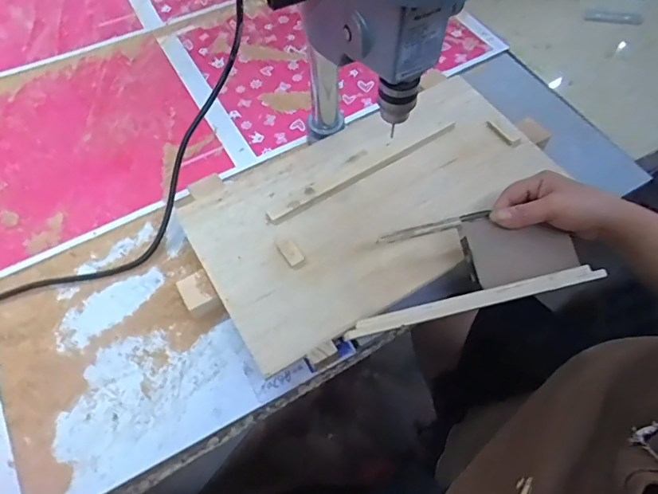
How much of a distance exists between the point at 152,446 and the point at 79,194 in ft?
1.003

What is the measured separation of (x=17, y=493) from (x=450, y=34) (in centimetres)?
73.6

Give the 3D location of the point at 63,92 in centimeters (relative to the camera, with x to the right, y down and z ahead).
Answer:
(-35.3, -20.5, 64.9)

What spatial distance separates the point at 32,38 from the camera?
0.704m

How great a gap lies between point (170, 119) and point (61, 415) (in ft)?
1.203

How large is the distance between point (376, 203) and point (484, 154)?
0.462 ft

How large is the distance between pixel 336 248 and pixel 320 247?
0.017 m

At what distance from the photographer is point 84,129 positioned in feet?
2.030

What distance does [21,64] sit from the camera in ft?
2.253

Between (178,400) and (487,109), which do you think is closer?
(178,400)

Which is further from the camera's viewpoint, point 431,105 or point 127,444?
point 431,105

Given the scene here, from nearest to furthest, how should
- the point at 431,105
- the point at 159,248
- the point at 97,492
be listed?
the point at 97,492 → the point at 159,248 → the point at 431,105

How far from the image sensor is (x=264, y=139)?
24.24 inches

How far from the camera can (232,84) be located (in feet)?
2.174

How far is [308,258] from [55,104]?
0.417 m

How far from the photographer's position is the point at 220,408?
455 millimetres

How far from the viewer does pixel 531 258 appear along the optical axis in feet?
1.559

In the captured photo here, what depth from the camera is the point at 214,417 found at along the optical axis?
0.451 meters

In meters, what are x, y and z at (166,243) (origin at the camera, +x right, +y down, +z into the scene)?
(-0.180, -0.004, 0.542)

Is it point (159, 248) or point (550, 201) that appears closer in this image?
point (550, 201)

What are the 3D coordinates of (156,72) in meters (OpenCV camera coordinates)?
(-0.236, -0.239, 0.668)

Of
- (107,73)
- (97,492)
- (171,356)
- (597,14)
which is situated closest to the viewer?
(97,492)

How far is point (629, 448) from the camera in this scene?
0.761ft
